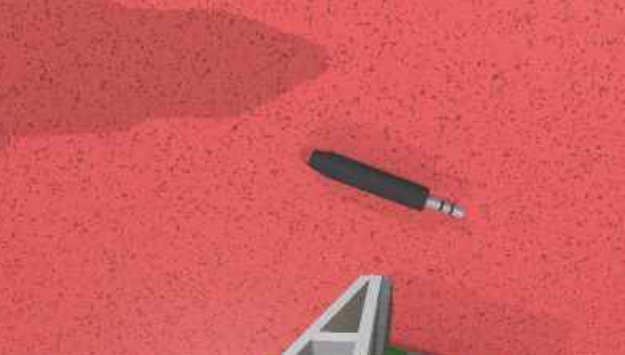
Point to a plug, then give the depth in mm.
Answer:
(379, 183), 241 mm

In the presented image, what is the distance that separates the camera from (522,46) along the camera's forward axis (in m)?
0.221

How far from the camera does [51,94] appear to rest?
246 mm

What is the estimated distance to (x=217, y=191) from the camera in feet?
0.844

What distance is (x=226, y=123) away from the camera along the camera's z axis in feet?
0.802

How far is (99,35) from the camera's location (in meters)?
0.234

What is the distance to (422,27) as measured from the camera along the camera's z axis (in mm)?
222

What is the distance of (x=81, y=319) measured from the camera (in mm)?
289
